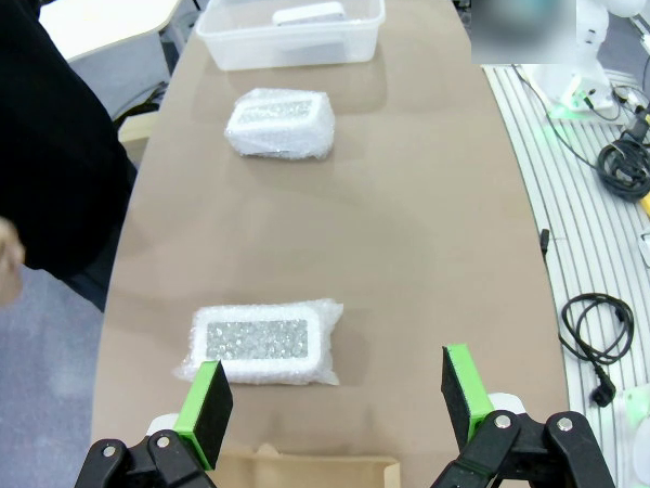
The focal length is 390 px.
| nearest to cam (point 140,332|point 632,196) | Point 140,332. |
| point 376,342 vs point 154,260 farther | Point 154,260. |
| point 182,306 depth | 482 mm. |
